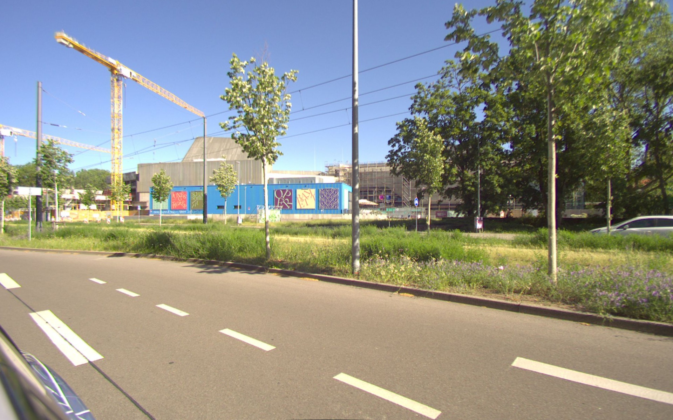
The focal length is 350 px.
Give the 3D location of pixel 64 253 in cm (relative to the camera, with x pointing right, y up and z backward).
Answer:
(-1100, -179, -1443)

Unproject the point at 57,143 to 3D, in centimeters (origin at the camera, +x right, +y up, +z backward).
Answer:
(-1651, 384, -2107)

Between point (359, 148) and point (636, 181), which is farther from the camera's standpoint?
point (636, 181)

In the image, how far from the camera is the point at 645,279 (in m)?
4.49

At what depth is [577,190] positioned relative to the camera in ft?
112

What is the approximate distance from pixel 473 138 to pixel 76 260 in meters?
31.8

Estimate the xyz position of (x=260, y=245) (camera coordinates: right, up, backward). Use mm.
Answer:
(-2337, -1182, -11479)

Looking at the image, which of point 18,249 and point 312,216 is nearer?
point 18,249

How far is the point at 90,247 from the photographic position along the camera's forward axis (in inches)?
604

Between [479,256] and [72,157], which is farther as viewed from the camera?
[72,157]

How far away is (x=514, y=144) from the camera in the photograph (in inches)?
1207

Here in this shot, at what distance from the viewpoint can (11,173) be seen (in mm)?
27783

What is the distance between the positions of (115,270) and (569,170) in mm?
35651

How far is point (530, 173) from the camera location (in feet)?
109

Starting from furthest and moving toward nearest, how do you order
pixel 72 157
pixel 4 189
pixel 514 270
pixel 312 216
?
pixel 312 216 > pixel 4 189 > pixel 72 157 > pixel 514 270

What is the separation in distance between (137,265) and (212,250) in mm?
2254

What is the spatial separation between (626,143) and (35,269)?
66.5ft

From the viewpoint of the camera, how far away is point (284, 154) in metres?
10.3

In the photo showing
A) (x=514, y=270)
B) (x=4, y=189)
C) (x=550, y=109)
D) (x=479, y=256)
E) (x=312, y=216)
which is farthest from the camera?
(x=312, y=216)

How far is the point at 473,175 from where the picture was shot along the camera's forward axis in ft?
93.7

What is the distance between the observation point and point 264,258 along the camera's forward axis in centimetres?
936

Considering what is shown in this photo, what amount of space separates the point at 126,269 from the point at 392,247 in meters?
7.68

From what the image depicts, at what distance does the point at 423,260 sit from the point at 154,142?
1054 inches
